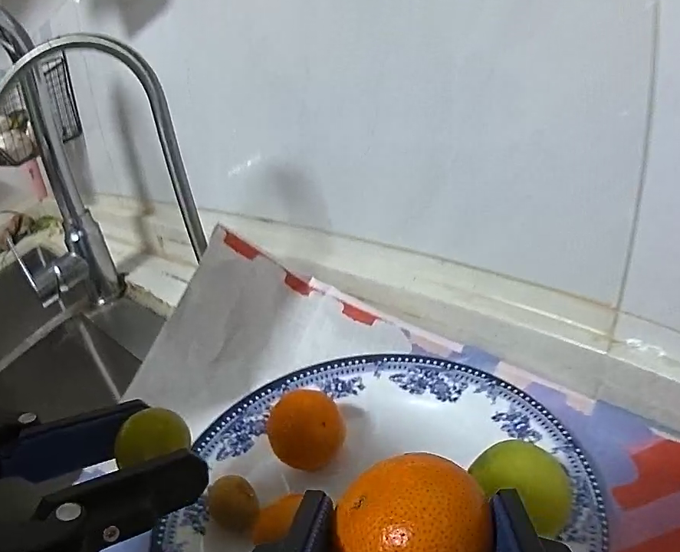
Operator: depth from camera for the surface at (254, 345)
Robot: 305 millimeters.
Operator: Of the two, the surface at (146, 191) and the surface at (481, 478), which is closest to the camera?
Robot: The surface at (481, 478).
Operator: Depth estimate for the surface at (509, 432), please.
Robot: 224 millimeters.
Operator: Does the surface at (474, 389) fall at a range of less than 300 millimeters from the camera? Reply YES or NO.
Robot: YES.
Operator: what is distance of the surface at (661, 240) to the camera
Robot: 185 millimeters.
Operator: At what distance from the camera does the surface at (484, 522) appear?
Robot: 95 millimeters.
